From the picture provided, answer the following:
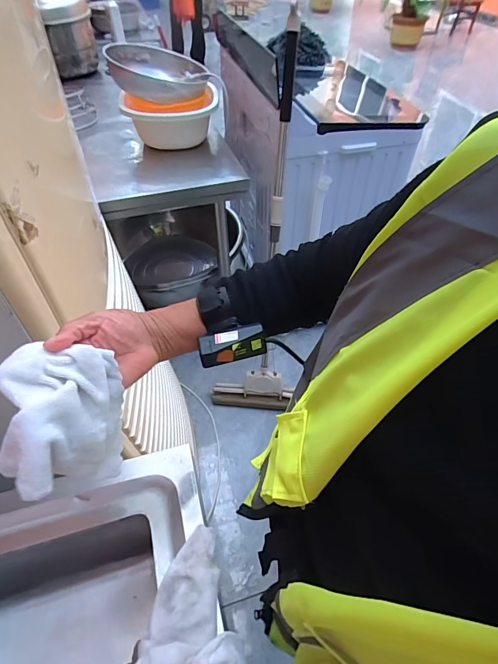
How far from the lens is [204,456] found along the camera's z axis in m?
1.42

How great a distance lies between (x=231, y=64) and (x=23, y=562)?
171.6 cm

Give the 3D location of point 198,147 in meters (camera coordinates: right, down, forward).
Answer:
(-0.169, -0.622, 1.283)

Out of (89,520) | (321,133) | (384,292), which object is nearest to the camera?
(384,292)

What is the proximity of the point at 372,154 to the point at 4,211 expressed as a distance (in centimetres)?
107.4

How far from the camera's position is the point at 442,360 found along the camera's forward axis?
0.19 m

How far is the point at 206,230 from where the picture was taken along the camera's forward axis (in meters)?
1.89

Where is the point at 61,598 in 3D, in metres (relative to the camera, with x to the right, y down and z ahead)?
(-0.298, 0.423, 0.626)

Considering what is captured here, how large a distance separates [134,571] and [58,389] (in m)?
0.47

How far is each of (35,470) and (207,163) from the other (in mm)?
1120

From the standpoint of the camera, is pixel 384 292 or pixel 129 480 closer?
pixel 384 292

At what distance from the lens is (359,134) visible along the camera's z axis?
1089 mm

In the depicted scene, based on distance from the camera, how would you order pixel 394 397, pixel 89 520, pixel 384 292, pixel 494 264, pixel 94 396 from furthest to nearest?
pixel 89 520 → pixel 94 396 → pixel 384 292 → pixel 394 397 → pixel 494 264

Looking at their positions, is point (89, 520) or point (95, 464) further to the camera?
point (89, 520)

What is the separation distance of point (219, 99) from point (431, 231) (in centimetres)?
129.5

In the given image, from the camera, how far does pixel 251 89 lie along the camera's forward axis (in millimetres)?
1365

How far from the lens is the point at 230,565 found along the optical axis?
47.09 inches

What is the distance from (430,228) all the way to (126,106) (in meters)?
1.29

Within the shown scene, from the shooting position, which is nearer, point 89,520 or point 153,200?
point 89,520

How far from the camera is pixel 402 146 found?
1152mm

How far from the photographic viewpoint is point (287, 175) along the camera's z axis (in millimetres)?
1117

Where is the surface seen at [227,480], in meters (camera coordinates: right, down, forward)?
(-0.074, 0.523, 1.368)

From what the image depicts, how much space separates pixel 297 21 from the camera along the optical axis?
863 mm
